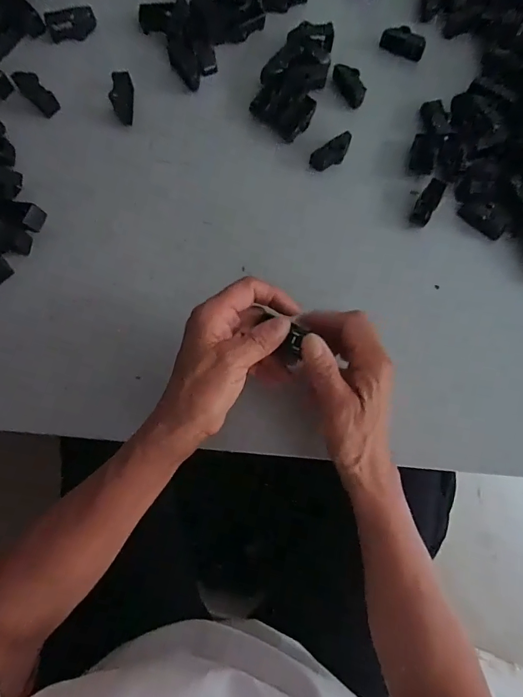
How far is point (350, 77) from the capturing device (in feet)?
1.376

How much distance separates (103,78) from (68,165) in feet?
0.370

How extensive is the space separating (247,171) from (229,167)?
19 mm

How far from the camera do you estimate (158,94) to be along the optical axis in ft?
1.419

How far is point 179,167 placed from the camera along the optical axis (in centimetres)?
41.2

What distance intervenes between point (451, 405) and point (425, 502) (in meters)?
0.151

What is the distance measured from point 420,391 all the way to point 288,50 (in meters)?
0.372

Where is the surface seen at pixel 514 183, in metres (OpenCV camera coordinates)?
(0.240, -0.156, 0.392)

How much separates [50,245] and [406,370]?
364mm

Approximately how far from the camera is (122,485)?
277 mm

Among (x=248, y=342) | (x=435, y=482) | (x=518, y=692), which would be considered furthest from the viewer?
(x=518, y=692)

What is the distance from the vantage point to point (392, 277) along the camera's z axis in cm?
41.7

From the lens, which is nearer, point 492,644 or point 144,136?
point 144,136

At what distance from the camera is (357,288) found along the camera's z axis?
1.401 feet

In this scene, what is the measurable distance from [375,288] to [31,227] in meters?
0.336

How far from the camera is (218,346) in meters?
0.276

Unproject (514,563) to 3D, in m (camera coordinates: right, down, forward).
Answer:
(0.525, 0.447, 0.858)

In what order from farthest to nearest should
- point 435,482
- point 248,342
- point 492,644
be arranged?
1. point 492,644
2. point 435,482
3. point 248,342

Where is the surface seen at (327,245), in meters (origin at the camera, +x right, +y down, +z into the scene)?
(0.069, -0.107, 0.430)

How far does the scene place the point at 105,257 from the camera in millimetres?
394

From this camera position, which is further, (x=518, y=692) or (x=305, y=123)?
(x=518, y=692)

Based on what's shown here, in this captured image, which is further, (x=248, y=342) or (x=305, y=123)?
(x=305, y=123)

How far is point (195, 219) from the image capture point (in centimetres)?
40.9
